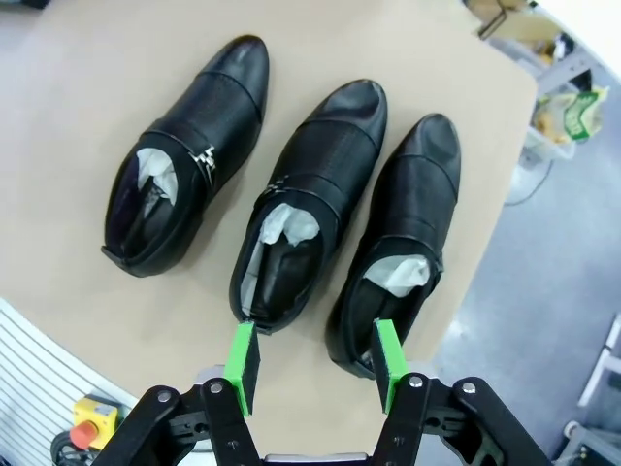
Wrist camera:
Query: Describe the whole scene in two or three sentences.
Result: Black shoes stuffed with white paper are lined up on a light tan tabletop, with a gripper with green-edged fingers reaching in from the bottom. A yellow box with a red button sits at the lower left, and a grey floor with some clutter is visible on the right.
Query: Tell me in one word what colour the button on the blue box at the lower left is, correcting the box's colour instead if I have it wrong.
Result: Yellow
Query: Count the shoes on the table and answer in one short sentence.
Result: There are three shoes on the table.
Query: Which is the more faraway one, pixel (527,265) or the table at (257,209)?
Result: pixel (527,265)
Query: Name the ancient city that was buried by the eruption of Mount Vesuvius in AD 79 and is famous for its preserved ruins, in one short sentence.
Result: The city was Pompeii.
